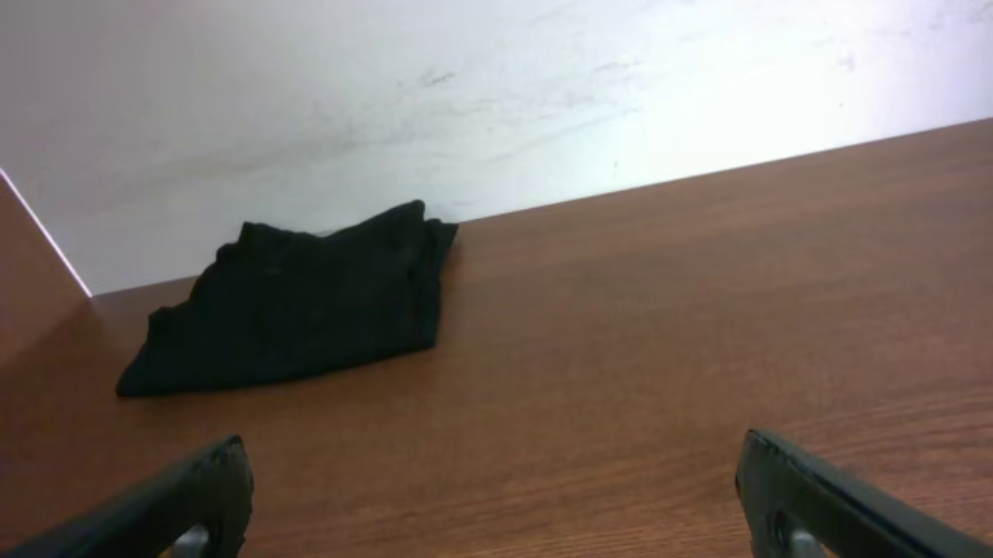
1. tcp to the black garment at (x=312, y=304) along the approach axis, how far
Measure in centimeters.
approximately 35.4 cm
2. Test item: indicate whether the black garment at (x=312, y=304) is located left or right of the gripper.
left
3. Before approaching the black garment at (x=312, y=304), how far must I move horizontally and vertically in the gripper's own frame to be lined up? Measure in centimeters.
17.8 cm to the left and 16.1 cm down
